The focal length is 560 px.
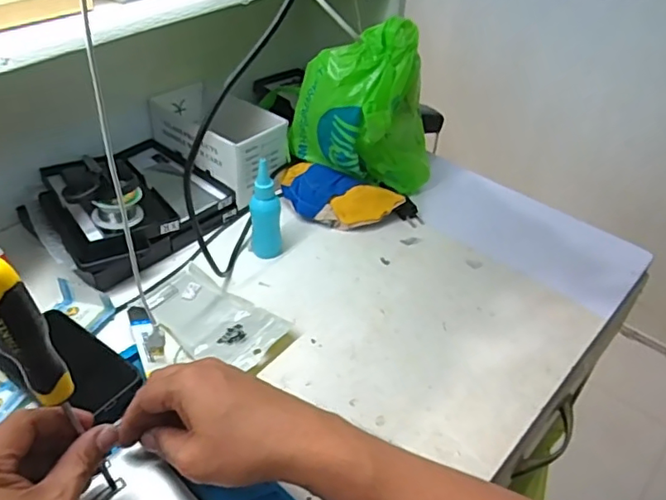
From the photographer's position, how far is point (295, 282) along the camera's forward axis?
0.64m

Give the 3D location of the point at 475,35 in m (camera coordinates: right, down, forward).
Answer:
(0.409, -0.620, 1.615)

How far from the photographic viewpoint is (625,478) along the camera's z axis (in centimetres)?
130.7

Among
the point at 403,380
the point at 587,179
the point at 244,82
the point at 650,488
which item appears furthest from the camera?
the point at 587,179

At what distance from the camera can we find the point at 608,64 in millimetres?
1373

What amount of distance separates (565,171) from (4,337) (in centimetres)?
148.2

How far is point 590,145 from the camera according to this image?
1527mm

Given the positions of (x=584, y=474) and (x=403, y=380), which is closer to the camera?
(x=403, y=380)

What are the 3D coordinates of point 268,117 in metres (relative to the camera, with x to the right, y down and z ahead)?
(-0.086, -0.176, 0.740)

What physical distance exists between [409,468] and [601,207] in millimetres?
1316

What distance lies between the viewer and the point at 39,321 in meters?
0.33

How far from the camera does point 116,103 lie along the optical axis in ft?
2.43

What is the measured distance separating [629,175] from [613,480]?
0.72 meters

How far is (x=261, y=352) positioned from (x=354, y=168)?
28.0 cm

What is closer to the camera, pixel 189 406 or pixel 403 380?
pixel 189 406

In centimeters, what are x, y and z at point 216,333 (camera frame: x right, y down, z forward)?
(-11.9, 8.4, 56.8)

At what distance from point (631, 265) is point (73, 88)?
0.71 meters

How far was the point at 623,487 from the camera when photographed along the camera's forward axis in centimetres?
130.4

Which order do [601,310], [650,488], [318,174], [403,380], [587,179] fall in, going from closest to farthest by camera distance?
[403,380] < [601,310] < [318,174] < [650,488] < [587,179]

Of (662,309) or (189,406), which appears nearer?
(189,406)

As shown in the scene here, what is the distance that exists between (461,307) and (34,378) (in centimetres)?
42.1

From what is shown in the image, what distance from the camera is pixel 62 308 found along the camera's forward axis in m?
0.59

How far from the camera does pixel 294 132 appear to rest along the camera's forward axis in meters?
0.74
